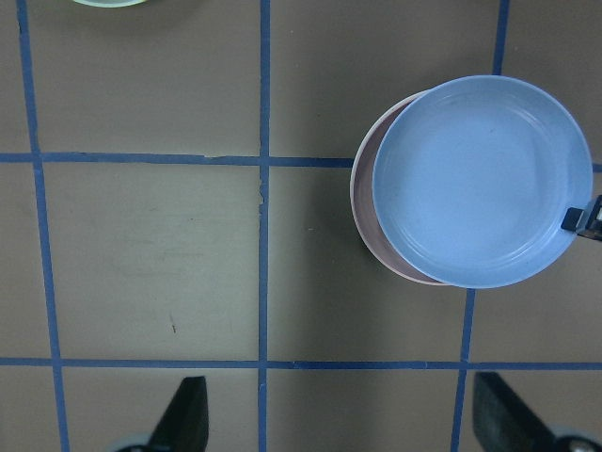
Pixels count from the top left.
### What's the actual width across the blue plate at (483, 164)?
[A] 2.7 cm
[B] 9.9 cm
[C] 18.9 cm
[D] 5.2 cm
[C] 18.9 cm

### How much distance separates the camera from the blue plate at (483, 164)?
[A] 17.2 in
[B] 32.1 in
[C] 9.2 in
[A] 17.2 in

